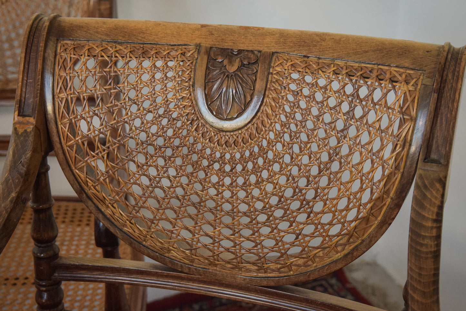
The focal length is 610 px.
| object width the carved leaf motif | 57 millimeters. |
| width of the carved wooden medallion near (230, 85) in scene | 85 millimeters. |
| the carved leaf motif length estimate | 82 millimeters. |
| est. distance the carved wooden medallion near (230, 85) to the red patterned rug near (221, 303) | 780 millimeters. |
